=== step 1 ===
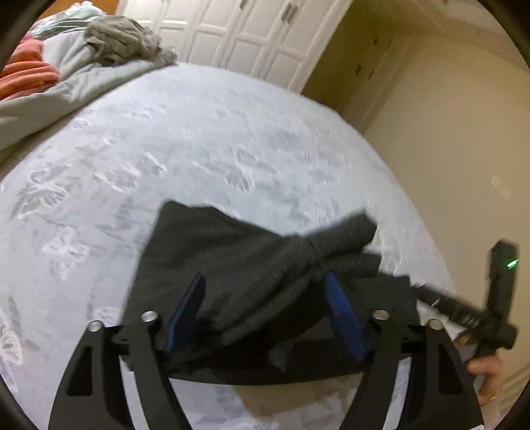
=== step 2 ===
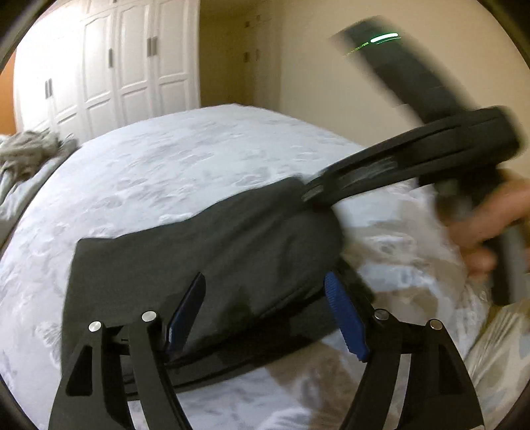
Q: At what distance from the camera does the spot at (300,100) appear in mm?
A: 2181
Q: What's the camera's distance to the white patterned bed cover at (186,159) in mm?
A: 469
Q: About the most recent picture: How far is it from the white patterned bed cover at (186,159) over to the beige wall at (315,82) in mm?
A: 2111
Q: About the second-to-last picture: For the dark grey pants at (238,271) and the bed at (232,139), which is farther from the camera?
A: bed
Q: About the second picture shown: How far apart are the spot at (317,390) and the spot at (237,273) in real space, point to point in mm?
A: 122
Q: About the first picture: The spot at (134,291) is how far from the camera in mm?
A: 166
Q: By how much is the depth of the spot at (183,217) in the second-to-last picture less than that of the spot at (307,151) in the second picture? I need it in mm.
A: 259
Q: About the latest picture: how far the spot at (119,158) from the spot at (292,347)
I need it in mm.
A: 728
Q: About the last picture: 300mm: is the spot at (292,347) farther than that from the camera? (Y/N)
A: N
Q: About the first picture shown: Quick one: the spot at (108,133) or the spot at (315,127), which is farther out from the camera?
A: spot at (315,127)
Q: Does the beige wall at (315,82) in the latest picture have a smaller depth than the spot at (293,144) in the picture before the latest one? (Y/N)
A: N
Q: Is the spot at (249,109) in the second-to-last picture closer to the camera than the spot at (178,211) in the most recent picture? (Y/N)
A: N
